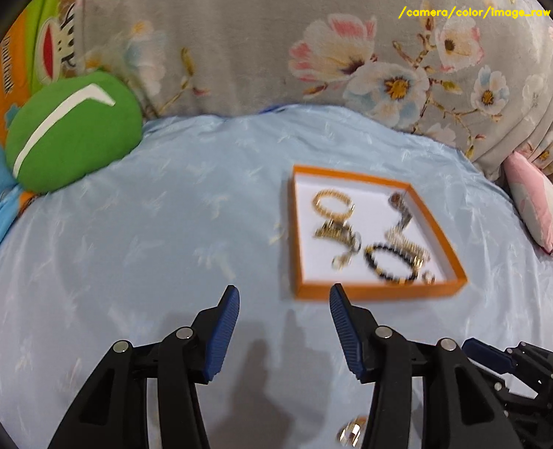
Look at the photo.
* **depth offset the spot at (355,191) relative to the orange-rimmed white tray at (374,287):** 16.4 cm
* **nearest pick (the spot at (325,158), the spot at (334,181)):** the spot at (334,181)
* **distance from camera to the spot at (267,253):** 23.9 cm
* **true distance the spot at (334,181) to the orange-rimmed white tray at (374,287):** 20.0 cm
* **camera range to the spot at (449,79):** 35.0 cm
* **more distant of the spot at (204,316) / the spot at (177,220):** the spot at (177,220)
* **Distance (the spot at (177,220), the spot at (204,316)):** 20.1 cm
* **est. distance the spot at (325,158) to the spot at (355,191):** 10.1 cm
